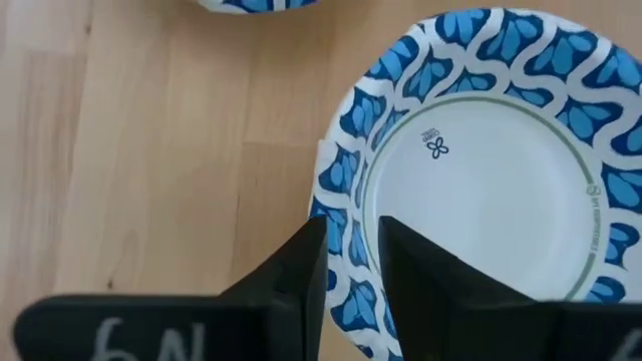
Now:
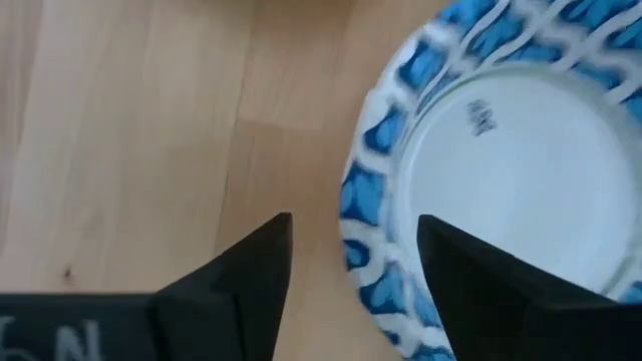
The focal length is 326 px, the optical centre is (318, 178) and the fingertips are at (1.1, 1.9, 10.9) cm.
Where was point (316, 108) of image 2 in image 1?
[309, 127]
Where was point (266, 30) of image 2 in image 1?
[262, 65]
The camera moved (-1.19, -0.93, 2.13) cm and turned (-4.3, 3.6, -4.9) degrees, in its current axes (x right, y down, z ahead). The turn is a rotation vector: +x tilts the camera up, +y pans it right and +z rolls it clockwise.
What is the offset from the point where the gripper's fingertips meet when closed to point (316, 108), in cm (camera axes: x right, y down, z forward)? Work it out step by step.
Same point in image 1: (309, 127)
Lens distortion: small
Without the rotation = (309, 127) rotated by (4.3, -3.6, 4.9) degrees = (294, 100)
Parallax in x = 294 - 316 = -22 px
Pixels from centre = 294 - 318 = -24 px
Depth = (focal length × move right - pixels from centre × move ahead) / parallax = (326 × (-1.19) - (-24) × 2.13) / (-22) = (-387.94 - (-51.12)) / (-22) = -336.82 / (-22) = 15.3 cm
Right of the camera = (x - centre x) × depth / focal length = (316 - 318) × 15.3 / 326 = -0.1 cm
Down from the camera = (y - centre y) × depth / focal length = (108 - 178) × 15.3 / 326 = -3.3 cm
From the fingertips = (right, down, depth) - fingertips = (-0.1, -3.3, 15.3) - (1.1, 1.9, 10.9) = (-1.2, -5.2, 4.4) cm
Between the fingers? no
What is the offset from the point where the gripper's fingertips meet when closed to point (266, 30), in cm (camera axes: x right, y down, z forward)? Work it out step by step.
Same point in image 1: (262, 65)
Lens distortion: small
Without the rotation = (262, 65) rotated by (4.3, -3.6, 4.9) degrees = (250, 30)
Parallax in x = 250 - 266 = -16 px
Pixels from centre = 250 - 318 = -68 px
Depth = (focal length × move right - pixels from centre × move ahead) / parallax = (326 × (-1.19) - (-68) × 2.13) / (-16) = (-387.94 - (-144.84)) / (-16) = -243.1 / (-16) = 15.2 cm
Right of the camera = (x - centre x) × depth / focal length = (266 - 318) × 15.2 / 326 = -2.4 cm
Down from the camera = (y - centre y) × depth / focal length = (30 - 178) × 15.2 / 326 = -6.9 cm
From the fingertips = (right, down, depth) - fingertips = (-2.4, -6.9, 15.2) - (1.1, 1.9, 10.9) = (-3.5, -8.8, 4.3) cm
Between the fingers? no
